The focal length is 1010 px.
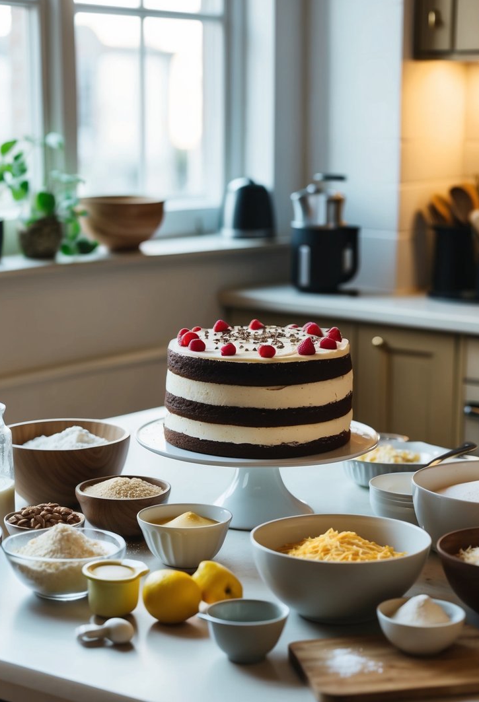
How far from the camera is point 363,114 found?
3.25 m

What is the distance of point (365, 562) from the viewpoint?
1.09 meters

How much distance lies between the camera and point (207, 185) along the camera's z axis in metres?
3.50

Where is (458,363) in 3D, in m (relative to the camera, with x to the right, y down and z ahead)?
(0.61, 0.04, 2.81)

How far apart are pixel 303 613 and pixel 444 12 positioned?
7.80ft

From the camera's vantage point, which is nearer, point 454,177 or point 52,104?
point 52,104

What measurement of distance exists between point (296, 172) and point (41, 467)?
2.19 meters

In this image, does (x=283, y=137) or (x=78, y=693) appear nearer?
(x=78, y=693)

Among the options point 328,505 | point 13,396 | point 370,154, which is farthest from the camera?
point 370,154

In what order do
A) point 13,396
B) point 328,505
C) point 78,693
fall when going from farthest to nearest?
point 13,396 > point 328,505 > point 78,693

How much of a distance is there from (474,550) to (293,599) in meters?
0.23

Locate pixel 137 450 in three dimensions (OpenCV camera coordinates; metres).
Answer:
(-0.19, 0.18, 1.86)

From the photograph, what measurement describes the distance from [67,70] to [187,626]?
2089 millimetres

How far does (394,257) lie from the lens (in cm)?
322

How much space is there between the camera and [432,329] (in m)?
2.83

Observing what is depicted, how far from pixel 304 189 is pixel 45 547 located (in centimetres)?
238

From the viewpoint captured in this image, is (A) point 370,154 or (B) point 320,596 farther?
(A) point 370,154

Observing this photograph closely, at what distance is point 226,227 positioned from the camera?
339 cm

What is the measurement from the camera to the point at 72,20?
2852 mm

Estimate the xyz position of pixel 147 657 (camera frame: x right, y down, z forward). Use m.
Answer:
(-0.10, 0.33, 1.08)

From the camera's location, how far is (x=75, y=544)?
122 cm

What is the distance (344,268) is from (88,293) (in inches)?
32.1

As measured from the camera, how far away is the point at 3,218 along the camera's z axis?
277 centimetres
